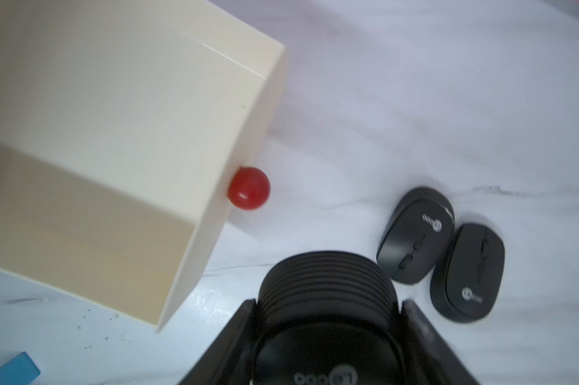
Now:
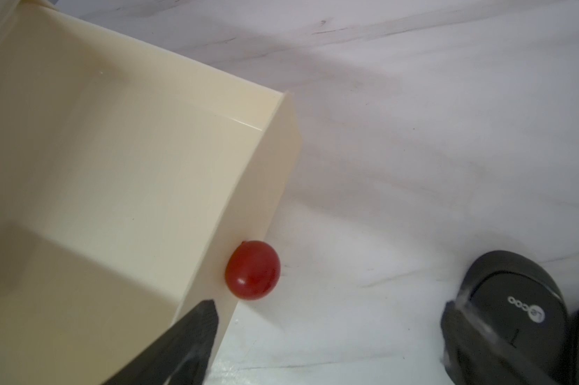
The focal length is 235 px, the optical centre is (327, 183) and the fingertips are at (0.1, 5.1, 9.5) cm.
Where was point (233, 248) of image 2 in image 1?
[233, 171]
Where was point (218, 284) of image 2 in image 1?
[221, 197]
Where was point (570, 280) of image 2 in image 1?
[462, 207]
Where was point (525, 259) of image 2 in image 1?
[438, 193]
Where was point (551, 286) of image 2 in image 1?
[449, 210]
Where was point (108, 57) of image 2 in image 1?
out of view
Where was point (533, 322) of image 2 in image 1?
[434, 231]
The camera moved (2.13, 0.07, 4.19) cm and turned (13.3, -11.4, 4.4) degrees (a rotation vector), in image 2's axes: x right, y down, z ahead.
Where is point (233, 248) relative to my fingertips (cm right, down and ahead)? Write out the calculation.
Match in image 1: (233, 171)
Lens distortion: small
Corrected for the turn = (233, 171) rotated by (-13.3, 11.4, -4.4) degrees = (284, 231)
Parallax in x = 284 − 233 = 51 px
Pixels from centre = 284 − 327 = -43 px
Depth = (focal length × move right − pixels from centre × move ahead) / parallax = (235 × 2.13 − (-43) × 4.19) / 51 = (500.55 − (-180.17)) / 51 = 680.72 / 51 = 13.3 cm
Right of the camera ≈ -5.4 cm
Down from the camera ≈ 3.5 cm
From the fingertips = (right, down, depth) − fingertips = (-5.4, 3.5, 13.3) − (0.1, 5.1, 9.5) = (-5.5, -1.6, 3.8) cm
Is that point where the fingertips would close? no
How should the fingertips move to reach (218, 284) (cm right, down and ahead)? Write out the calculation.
Match in image 1: (221, 197)
Lens distortion: small
Corrected for the turn = (221, 197) rotated by (-13.3, 11.4, -4.4) degrees = (273, 257)
Parallax in x = 273 − 218 = 55 px
Pixels from centre = 273 − 327 = -54 px
Depth = (focal length × move right − pixels from centre × move ahead) / parallax = (235 × 2.13 − (-54) × 4.19) / 55 = (500.55 − (-226.26)) / 55 = 726.81 / 55 = 13.2 cm
Right of the camera ≈ -6.1 cm
Down from the camera ≈ 5.3 cm
From the fingertips = (right, down, depth) − fingertips = (-6.1, 5.3, 13.2) − (0.1, 5.1, 9.5) = (-6.2, 0.2, 3.7) cm
Is that point where the fingertips would close? no
